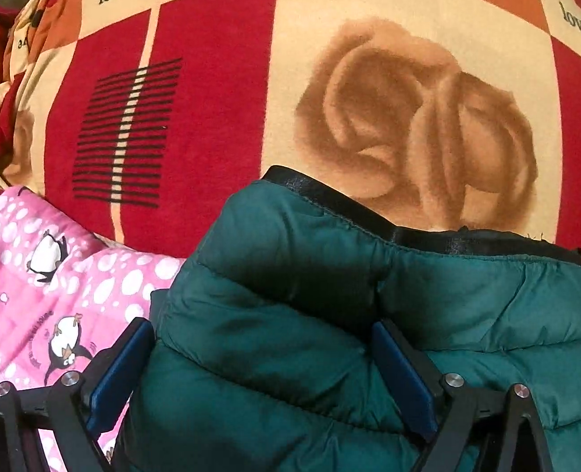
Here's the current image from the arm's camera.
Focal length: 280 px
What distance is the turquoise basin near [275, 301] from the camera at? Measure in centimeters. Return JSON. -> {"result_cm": null}
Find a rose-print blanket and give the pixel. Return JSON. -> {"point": [216, 92]}
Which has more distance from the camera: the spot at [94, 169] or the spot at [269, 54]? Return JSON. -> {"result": "spot at [94, 169]"}
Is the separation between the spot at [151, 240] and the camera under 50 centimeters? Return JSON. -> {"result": true}
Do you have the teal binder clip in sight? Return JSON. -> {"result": false}
